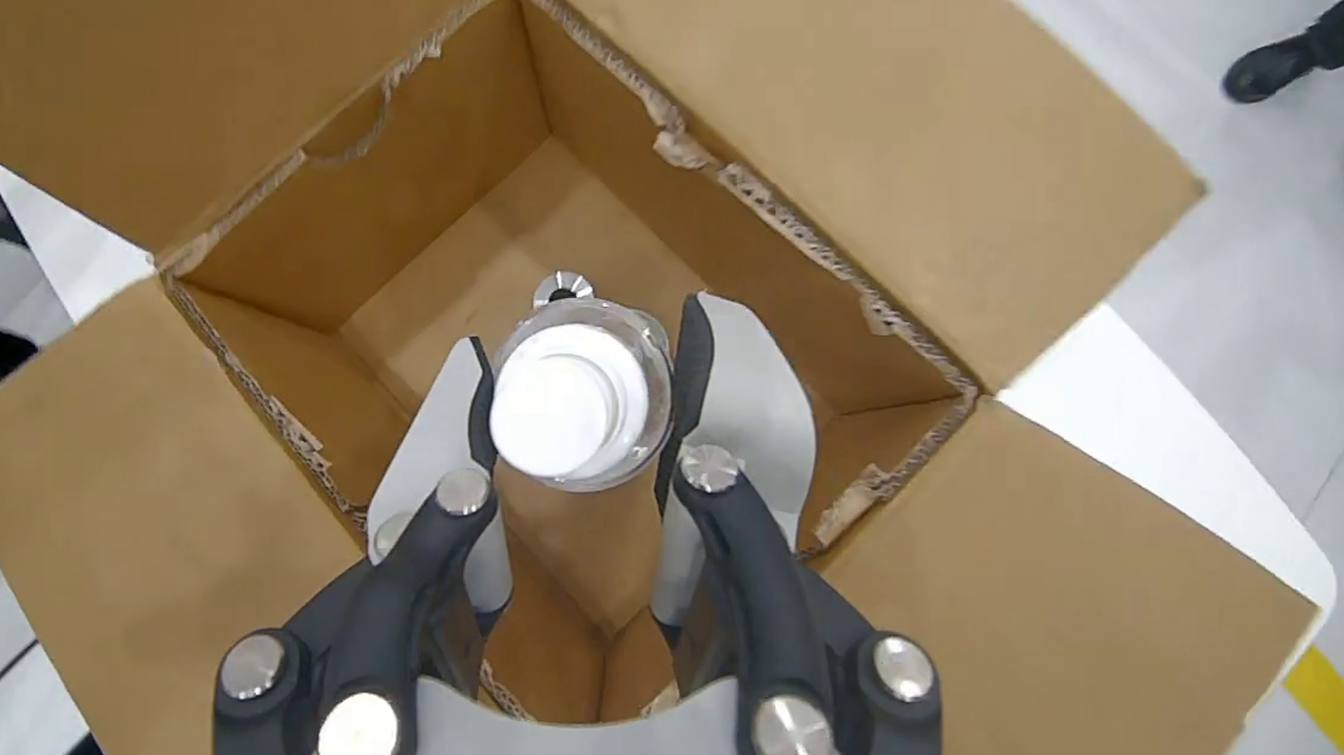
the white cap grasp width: 2.5 centimetres.
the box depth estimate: 26.8 centimetres.
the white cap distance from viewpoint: 9.1 centimetres.
